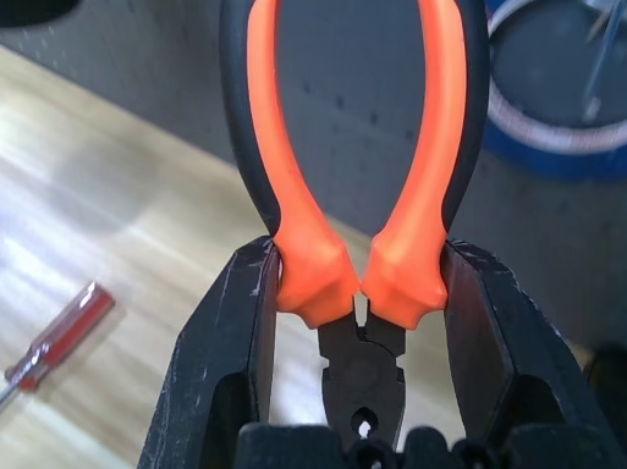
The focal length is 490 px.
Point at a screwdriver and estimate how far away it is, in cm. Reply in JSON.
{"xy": [92, 303], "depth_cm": 36.3}
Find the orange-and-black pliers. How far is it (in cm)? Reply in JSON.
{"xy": [402, 285], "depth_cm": 10.9}
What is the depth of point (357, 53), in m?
0.267
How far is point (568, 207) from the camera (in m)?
0.271
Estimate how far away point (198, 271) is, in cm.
39.8
